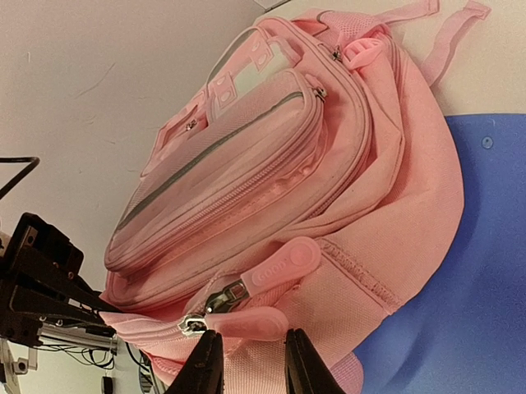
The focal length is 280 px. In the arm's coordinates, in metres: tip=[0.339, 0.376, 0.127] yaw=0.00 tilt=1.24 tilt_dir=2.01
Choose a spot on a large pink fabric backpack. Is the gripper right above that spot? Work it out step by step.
Large pink fabric backpack: at (297, 203)
Where the gripper would land: (263, 339)
Error right in the picture ≈ -0.002 m
Error up in the picture ≈ 0.068 m
Picture right, in the arm's axes = (cos(yaw), sin(yaw)) = (cos(0.00), sin(0.00)) = (1.000, 0.000)
Picture up, in the arm's axes = (-sin(yaw), cos(yaw)) = (0.000, 1.000)
Move = error right × picture right + error up × picture up = -0.002 × (1.000, 0.000) + 0.068 × (0.000, 1.000) = (-0.002, 0.068) m
New position = tip + move = (0.339, 0.376) + (-0.002, 0.068) = (0.337, 0.444) m
Distance to move = √((-0.002)² + 0.068²) = 0.068 m
Lined up (within 0.02 m)? 0.068 ≥ 0.02, so no
